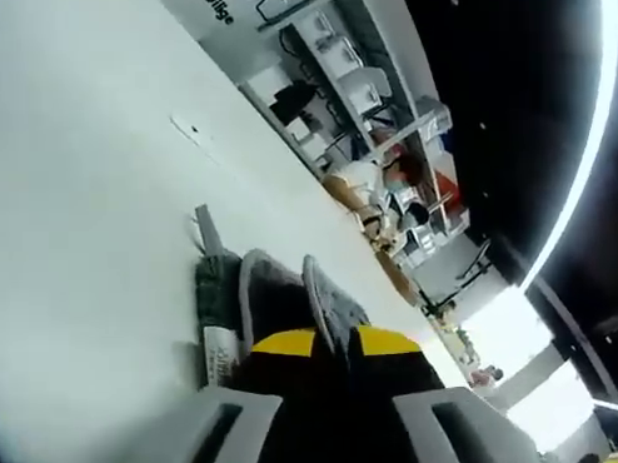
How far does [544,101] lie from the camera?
157.5cm

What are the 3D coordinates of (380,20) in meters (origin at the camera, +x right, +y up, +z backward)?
(0.702, 2.189, -2.036)

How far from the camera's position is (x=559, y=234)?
2124mm

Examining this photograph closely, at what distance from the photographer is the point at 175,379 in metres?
0.081

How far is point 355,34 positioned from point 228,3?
4.086ft

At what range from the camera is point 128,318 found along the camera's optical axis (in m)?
0.081

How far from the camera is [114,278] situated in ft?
0.278

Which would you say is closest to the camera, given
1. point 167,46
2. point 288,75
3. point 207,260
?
point 207,260

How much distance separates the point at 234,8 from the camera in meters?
1.608

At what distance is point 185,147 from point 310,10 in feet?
6.452

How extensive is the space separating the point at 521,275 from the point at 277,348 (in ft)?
19.509

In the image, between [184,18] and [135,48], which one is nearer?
[135,48]

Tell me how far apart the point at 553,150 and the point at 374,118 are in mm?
2183

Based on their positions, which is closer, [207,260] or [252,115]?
[207,260]

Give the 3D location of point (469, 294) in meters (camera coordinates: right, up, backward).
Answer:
(3.538, -1.486, -5.012)

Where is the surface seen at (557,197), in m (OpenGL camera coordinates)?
(3.103, 0.364, -2.205)

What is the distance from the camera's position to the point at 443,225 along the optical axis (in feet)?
13.536

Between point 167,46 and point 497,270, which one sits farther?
point 497,270

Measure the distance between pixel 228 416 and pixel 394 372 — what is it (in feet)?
0.179

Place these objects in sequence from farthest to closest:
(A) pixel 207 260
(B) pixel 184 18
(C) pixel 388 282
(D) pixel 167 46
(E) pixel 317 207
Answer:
(B) pixel 184 18 → (C) pixel 388 282 → (E) pixel 317 207 → (D) pixel 167 46 → (A) pixel 207 260

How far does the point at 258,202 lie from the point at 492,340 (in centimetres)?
615.7

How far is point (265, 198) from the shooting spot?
335 mm

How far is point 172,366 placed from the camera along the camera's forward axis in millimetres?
84
